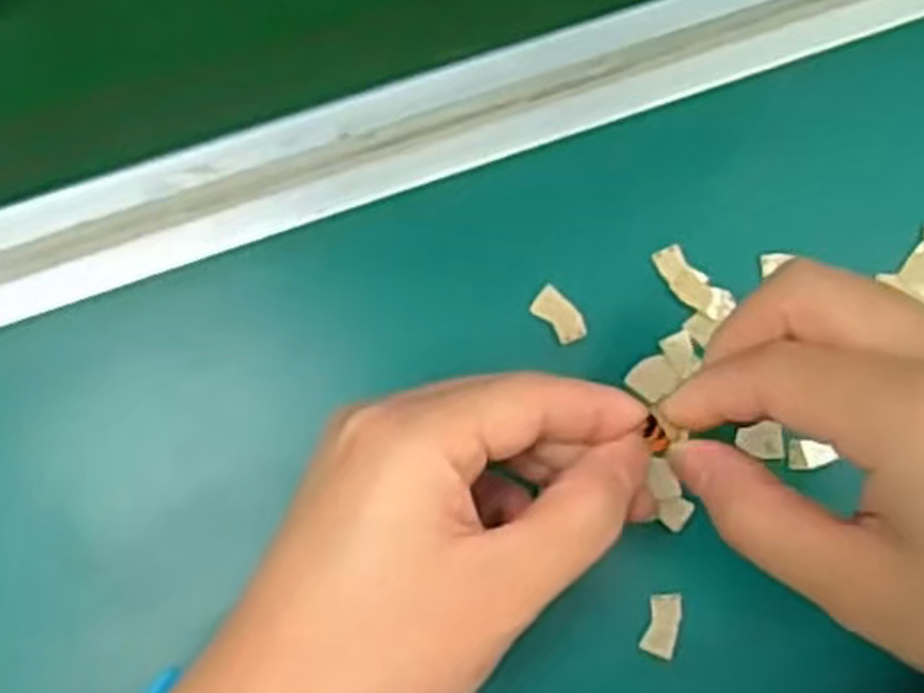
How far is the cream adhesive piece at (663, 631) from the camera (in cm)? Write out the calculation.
Edge pixels: (674, 593), (657, 659)
True size: about 2.3 cm
Size in pixels = sqrt((674 - 657)^2 + (659 - 593)^2) = 68 px
Focal length: about 1150 px
Depth = focal length * true size / size in pixels = 1150 * 2.3 / 68 = 38.9 cm
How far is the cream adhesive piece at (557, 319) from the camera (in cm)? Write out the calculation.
Edge pixels: (537, 294), (582, 339)
True size: about 2.2 cm
Size in pixels = sqrt((582 - 537)^2 + (339 - 294)^2) = 64 px
Depth = focal length * true size / size in pixels = 1150 * 2.2 / 64 = 39.5 cm
